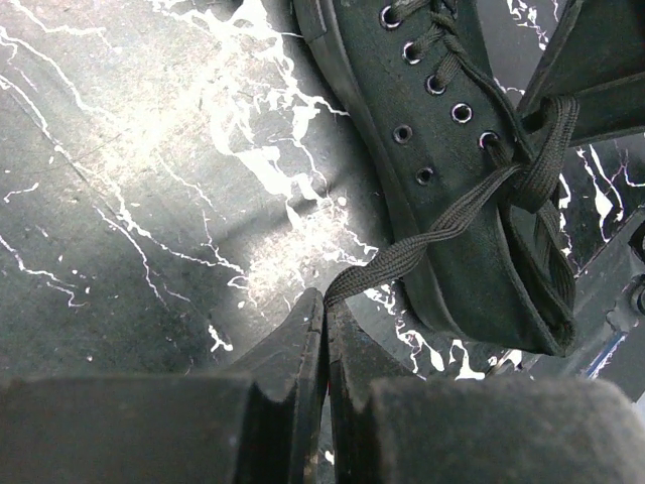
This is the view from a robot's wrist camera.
By my estimate, pixel <298, 198> is 0.22 m from the camera.
Pixel <598, 167> lies at roughly 0.29 m from the camera.
Pixel <182, 32> appears at a camera distance of 0.19 m.
By my estimate, pixel <631, 102> is 0.17 m from the camera.
By my estimate, pixel <408, 52> is 0.19 m from the camera.
The estimated distance from pixel <598, 167> to pixel <298, 198> is 0.22 m.
